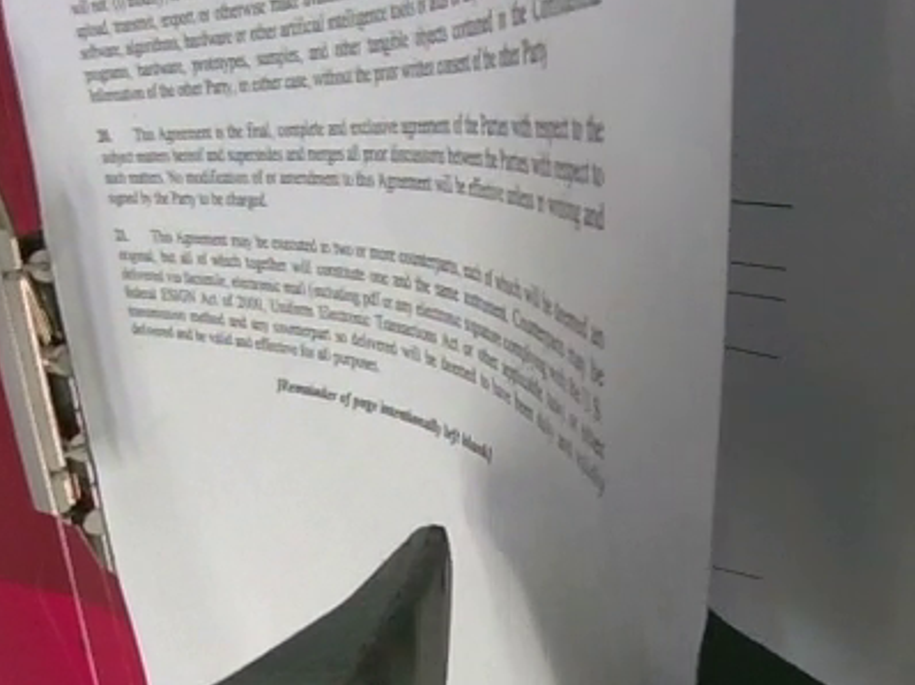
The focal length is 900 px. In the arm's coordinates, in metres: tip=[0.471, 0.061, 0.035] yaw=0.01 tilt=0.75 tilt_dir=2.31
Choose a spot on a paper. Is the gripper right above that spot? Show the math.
Paper: pixel (398, 132)
Going straight down, the gripper lands at: (588, 524)
Gap right in the picture ~ -0.035 m
Gap up in the picture ~ 0.068 m
Picture right, in the arm's axes = (cos(yaw), sin(yaw)) = (cos(0.01), sin(0.01)) = (1.000, 0.010)
Picture up, in the arm's axes = (-sin(yaw), cos(yaw)) = (-0.010, 1.000)
Move = gap right * picture right + gap up * picture up = -0.035 * (1.000, 0.010) + 0.068 * (-0.010, 1.000) = (-0.036, 0.068) m
New position = tip + move = (0.471, 0.061) + (-0.036, 0.068) = (0.435, 0.129) m
Distance to move = sqrt((-0.036)**2 + 0.068**2) = 0.077 m
Lined up (within 0.02 m)? 0.077 >= 0.02, so no
